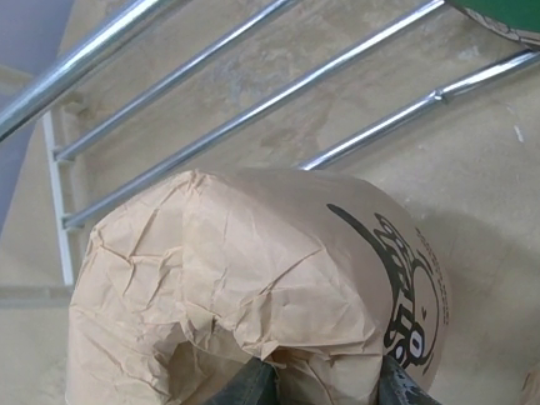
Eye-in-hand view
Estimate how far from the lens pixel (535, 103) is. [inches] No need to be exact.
Depth: 11 in.
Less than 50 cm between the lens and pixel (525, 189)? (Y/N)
Y.
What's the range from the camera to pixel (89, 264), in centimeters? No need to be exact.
Depth: 16 cm.
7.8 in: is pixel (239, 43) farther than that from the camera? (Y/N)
Y.
